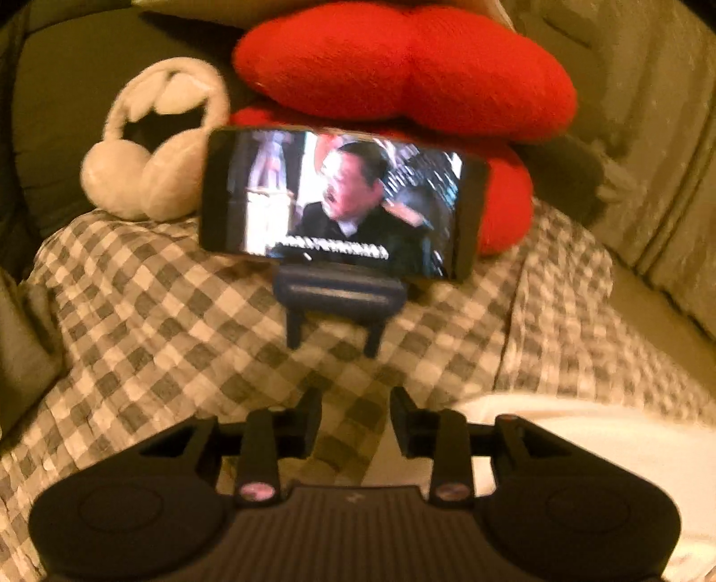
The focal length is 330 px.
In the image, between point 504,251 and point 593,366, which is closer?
point 593,366

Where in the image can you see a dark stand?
(340, 296)

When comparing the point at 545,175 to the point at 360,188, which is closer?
the point at 360,188

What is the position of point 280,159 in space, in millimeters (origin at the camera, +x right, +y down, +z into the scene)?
(-40, -85, 165)

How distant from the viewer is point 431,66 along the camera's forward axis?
0.178 meters

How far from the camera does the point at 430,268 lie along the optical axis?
0.185 metres

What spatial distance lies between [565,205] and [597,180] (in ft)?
0.225

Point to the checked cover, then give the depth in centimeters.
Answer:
(156, 322), 20.9 centimeters

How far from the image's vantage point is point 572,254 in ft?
1.373

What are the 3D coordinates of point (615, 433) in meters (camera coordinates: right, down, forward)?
(0.185, 0.083, 0.172)

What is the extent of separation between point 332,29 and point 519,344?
266 mm

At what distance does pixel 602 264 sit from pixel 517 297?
0.936ft

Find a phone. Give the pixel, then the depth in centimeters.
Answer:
[340,202], 17.3 centimeters

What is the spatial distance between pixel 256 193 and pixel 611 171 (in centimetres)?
125.3

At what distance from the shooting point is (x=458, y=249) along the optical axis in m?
0.181

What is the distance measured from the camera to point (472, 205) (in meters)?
0.173

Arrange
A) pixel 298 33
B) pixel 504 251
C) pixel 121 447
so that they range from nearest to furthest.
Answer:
1. pixel 121 447
2. pixel 298 33
3. pixel 504 251

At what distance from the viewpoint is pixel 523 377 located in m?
0.203

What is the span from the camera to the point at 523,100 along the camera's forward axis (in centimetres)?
19.3

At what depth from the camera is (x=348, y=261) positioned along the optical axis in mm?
183
